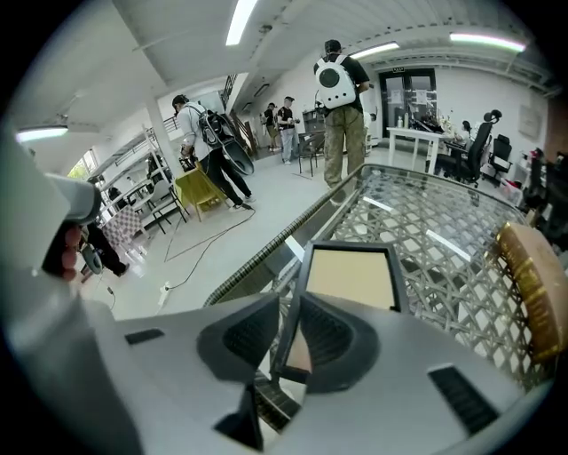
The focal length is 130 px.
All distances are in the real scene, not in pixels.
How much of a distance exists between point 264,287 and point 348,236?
0.148 meters

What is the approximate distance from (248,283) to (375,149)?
4519 millimetres

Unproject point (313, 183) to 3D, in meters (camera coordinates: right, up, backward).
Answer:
(0.368, 0.621, -1.949)

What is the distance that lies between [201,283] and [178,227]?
1381mm

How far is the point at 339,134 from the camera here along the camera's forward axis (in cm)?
121.8

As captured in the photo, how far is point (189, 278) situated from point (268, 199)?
4.321 ft

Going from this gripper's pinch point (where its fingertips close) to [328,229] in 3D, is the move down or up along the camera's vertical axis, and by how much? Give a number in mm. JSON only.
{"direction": "up", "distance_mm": 44}

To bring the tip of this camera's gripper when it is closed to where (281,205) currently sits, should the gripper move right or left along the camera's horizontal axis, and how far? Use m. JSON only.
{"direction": "left", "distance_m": 0.086}

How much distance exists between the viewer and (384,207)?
232 millimetres

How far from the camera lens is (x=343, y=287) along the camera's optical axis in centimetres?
12.7

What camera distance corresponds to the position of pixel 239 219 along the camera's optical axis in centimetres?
154.4

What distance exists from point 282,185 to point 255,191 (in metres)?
0.471

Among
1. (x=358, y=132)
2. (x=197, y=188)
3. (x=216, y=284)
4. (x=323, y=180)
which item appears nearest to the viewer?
(x=216, y=284)

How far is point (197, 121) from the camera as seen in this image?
0.966m

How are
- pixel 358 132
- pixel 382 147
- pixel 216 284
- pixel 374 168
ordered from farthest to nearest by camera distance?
pixel 382 147 → pixel 358 132 → pixel 216 284 → pixel 374 168

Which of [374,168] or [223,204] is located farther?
[223,204]

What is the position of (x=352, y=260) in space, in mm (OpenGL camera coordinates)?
(74, -42, -144)

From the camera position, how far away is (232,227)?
144.9cm

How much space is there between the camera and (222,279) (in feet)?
3.052

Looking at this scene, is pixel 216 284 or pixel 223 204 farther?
pixel 223 204

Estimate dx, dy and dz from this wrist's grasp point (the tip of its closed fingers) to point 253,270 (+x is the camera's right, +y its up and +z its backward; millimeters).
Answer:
(-42, -10, -66)

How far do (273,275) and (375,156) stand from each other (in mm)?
3557

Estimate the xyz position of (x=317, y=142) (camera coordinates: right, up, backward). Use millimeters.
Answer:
(472, 1391, -2032)

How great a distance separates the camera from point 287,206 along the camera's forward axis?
1.569 meters

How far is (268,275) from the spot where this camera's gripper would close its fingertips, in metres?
0.084

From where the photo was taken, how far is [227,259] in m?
1.080
